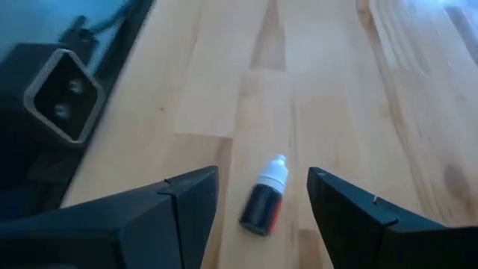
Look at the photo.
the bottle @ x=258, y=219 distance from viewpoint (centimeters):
13.3
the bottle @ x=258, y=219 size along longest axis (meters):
0.051
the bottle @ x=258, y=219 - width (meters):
0.018
